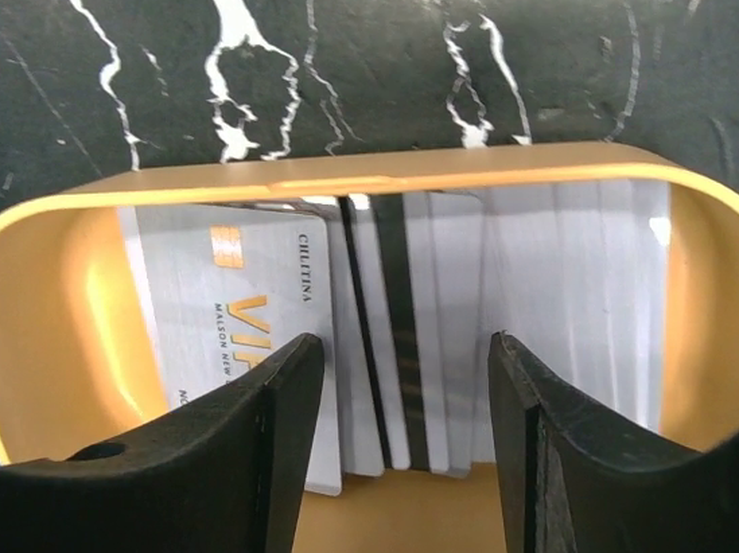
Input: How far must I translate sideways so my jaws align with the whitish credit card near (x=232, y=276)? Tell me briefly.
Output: 4.3 cm left.
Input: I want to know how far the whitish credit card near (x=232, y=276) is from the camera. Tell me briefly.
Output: It's roughly 14.8 cm from the lens.
